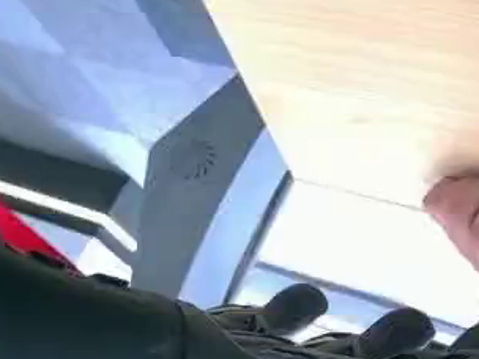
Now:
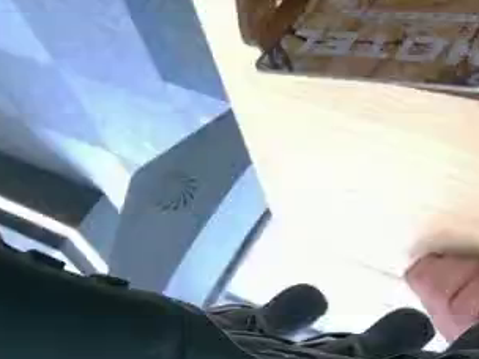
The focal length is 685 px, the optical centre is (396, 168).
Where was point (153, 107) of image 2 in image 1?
[165, 84]
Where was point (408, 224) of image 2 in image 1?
[420, 149]
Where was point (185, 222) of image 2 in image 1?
[207, 190]
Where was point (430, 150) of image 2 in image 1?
[433, 62]
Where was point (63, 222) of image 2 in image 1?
[93, 208]
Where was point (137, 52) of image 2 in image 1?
[143, 30]
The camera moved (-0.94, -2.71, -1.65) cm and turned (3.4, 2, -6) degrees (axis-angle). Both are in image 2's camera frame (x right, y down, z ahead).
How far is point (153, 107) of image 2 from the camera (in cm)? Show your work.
Match in image 1: (165, 84)
Lens distortion: small
With the camera's turn undone = (165, 84) rotated by (-3.4, -2, 6) degrees = (148, 99)
Parallax in y = 99 − 107 = -8 px, too small to triangulate
Depth ≈ 234.9 cm
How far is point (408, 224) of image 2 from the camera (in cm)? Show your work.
Match in image 1: (420, 149)
Lens distortion: small
With the camera's turn undone = (420, 149) rotated by (-3.4, -2, 6) degrees = (396, 191)
Parallax in y = 191 − 224 = -33 px
Pixels from centre = 191 − 168 = 23 px
Depth = (focal length × move down − pixels from centre × move ahead) ÷ parallax = (685 × (-2.71) − 23 × (-1.65)) ÷ (-33) = (-1856.35 − (-37.95)) ÷ (-33) = -1818.4 ÷ (-33) = 55.1 cm
